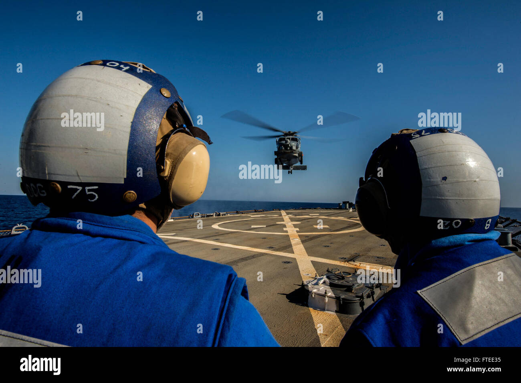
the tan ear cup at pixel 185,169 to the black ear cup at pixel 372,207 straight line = 37.8 centimeters
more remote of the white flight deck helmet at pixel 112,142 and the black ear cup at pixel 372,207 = The black ear cup
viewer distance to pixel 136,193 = 42.7 centimeters
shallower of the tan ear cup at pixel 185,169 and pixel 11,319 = Pixel 11,319
